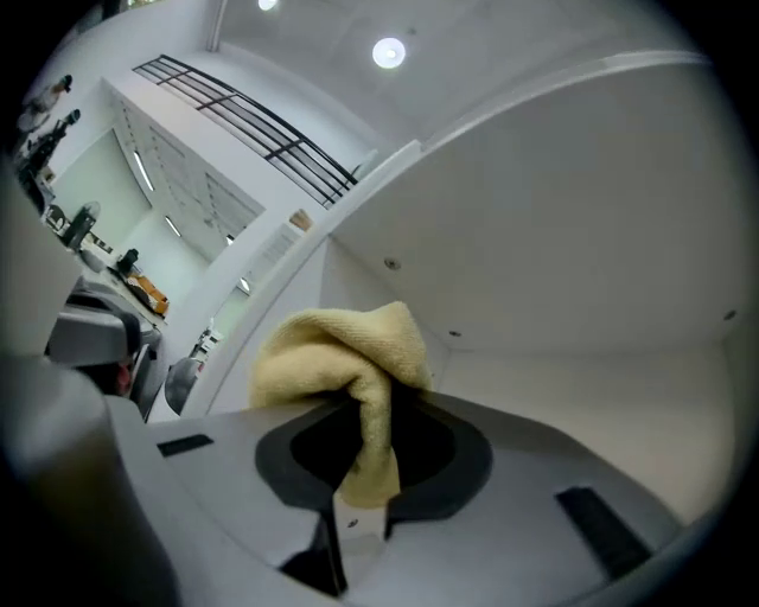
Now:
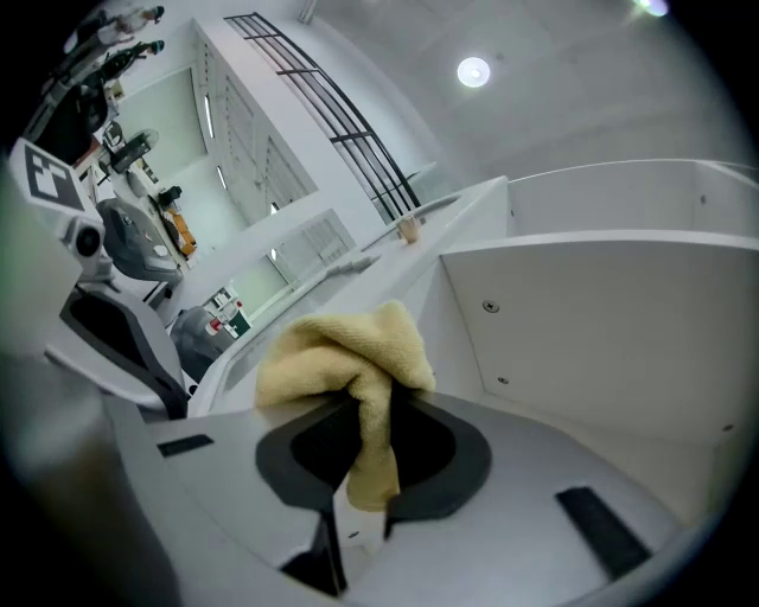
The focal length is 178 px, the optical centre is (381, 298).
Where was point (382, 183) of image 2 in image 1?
[328, 184]
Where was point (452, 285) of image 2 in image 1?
[353, 255]
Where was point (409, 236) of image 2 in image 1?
[305, 225]
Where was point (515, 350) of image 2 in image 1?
[441, 298]
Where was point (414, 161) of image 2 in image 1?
[355, 154]
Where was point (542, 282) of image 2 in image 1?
[414, 218]
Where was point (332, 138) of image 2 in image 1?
[266, 155]
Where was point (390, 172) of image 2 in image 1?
[333, 172]
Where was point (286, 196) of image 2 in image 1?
[239, 224]
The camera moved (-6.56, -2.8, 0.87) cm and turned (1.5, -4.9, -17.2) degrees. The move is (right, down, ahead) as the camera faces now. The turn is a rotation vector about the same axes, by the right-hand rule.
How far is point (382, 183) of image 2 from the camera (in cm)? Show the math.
In image 1: (328, 184)
Lens distortion: too large to triangulate
Depth ≈ 233.7 cm
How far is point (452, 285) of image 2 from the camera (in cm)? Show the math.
In image 1: (353, 255)
Lens distortion: small
Corrected for the turn = (353, 255) rotated by (-1.5, 4.9, 17.2) degrees = (381, 256)
Disparity in x = 381 − 452 = -71 px
Pixels from centre = 381 − 381 = 0 px
Depth = (focal length × move right − pixels from centre × move ahead) / disparity = (178 × (-6.56) − 0 × 0.87) / (-71) = (-1167.68 − 0) / (-71) = -1167.68 / (-71) = 16.4 cm
